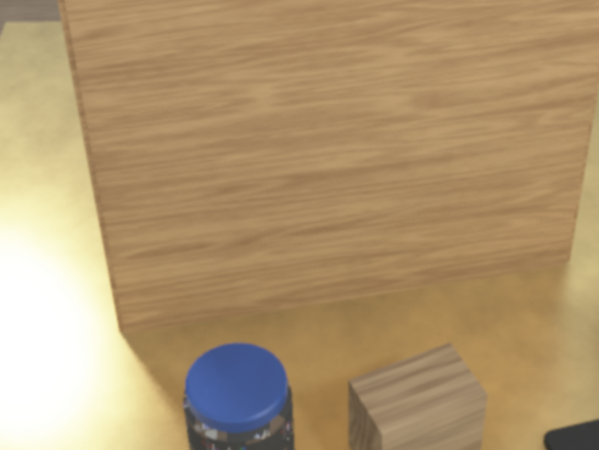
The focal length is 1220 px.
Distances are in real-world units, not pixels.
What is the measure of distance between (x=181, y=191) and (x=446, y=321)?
10.78 inches

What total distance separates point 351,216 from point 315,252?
49mm

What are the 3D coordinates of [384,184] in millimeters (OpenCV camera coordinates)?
(72, -34, 1031)

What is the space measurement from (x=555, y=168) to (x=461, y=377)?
0.221 metres

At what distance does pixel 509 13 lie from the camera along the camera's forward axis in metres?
0.934

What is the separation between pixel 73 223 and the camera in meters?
1.202

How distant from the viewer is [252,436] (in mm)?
868

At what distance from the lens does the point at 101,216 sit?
1.000 metres

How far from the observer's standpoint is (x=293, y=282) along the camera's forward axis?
3.578 feet

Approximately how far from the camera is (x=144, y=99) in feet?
3.032

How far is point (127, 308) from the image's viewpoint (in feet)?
3.521

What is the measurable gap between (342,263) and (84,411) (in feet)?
0.847

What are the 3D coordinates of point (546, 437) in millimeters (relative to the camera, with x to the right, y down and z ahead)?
(199, 171, 992)

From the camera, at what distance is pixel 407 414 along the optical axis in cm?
92.0
